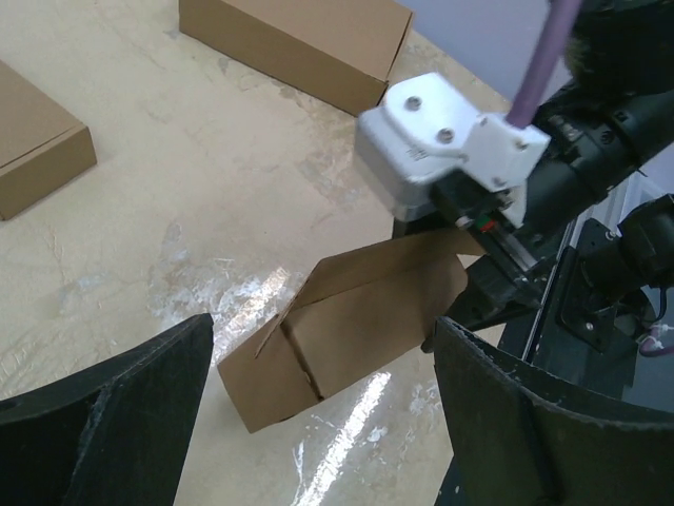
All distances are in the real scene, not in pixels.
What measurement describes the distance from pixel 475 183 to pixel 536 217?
6.9 cm

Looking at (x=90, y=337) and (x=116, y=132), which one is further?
(x=116, y=132)

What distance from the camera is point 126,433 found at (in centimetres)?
8.8

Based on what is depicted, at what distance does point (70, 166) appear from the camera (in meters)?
0.354

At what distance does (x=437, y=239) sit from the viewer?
25.6 centimetres

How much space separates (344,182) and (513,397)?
1.352ft

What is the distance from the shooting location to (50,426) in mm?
65

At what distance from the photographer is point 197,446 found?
0.310 meters

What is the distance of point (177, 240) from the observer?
37.8 cm

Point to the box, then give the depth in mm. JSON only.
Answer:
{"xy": [348, 327], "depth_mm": 233}

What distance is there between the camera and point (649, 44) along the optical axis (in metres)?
0.142

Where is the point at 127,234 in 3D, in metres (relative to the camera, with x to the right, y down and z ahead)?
(-0.193, -0.019, 0.365)

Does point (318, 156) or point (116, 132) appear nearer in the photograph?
point (116, 132)

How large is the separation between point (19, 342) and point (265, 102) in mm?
346

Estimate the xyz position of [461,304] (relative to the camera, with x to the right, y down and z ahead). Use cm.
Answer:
(6.6, 2.6, 22.8)

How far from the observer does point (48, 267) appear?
33.1cm

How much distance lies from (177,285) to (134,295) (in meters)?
0.035

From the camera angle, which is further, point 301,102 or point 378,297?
point 301,102
